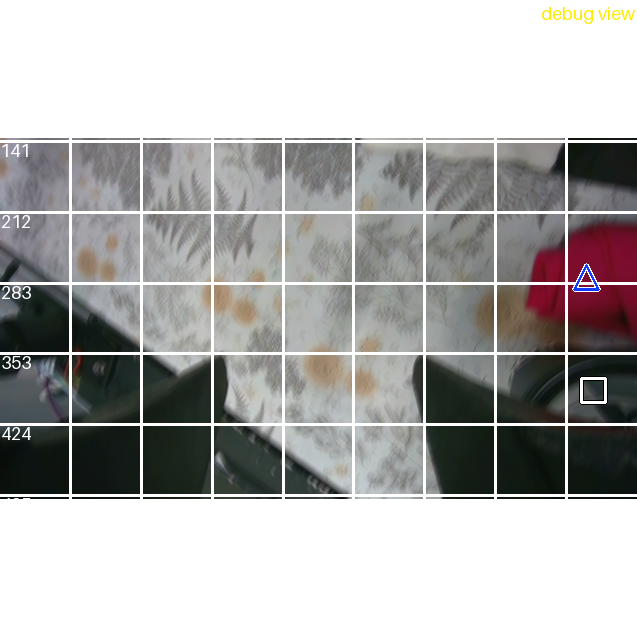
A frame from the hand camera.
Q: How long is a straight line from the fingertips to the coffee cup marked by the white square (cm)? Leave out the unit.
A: 13.2
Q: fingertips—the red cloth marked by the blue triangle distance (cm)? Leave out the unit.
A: 20.4
